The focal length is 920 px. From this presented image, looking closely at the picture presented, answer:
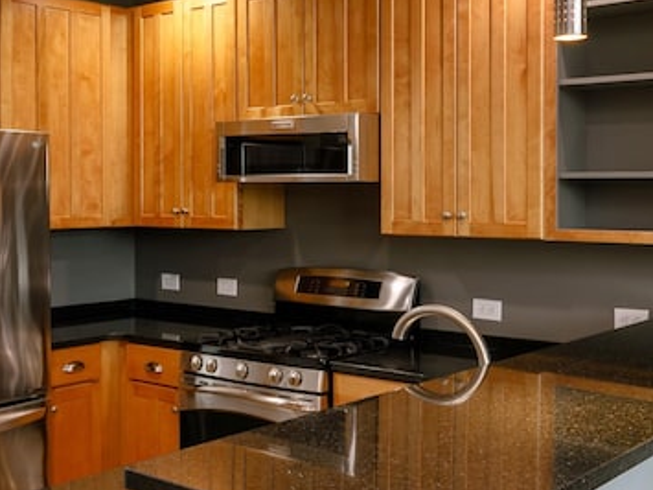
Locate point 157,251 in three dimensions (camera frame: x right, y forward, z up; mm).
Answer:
(-917, 4982, -34)

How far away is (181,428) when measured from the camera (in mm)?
3948

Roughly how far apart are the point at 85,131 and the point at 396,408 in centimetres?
284

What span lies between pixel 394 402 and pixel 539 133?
1.54m

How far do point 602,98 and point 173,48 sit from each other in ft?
6.54

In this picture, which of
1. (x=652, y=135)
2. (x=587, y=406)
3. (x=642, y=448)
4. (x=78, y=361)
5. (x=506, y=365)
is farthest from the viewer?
(x=78, y=361)

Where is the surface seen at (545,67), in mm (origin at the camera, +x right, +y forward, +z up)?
(763, 3214, 619)

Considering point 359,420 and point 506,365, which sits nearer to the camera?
point 359,420

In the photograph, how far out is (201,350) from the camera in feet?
12.6

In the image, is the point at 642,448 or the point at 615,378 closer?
the point at 642,448

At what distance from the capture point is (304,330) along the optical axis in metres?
4.09

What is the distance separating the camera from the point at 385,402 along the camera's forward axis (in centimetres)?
201

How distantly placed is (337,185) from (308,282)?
18.4 inches

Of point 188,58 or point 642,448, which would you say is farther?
point 188,58

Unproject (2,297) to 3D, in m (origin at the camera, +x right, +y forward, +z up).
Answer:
(-1.24, 3.53, -0.20)

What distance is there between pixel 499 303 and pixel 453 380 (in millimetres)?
1493

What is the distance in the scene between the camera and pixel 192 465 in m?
1.46

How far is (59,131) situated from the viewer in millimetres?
4224

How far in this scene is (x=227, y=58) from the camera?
13.4 ft

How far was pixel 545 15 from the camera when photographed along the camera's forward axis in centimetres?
321

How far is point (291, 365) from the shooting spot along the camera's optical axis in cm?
352

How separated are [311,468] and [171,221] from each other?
9.94 feet

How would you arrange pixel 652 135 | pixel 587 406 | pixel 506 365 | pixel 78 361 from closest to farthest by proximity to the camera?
pixel 587 406 < pixel 506 365 < pixel 652 135 < pixel 78 361
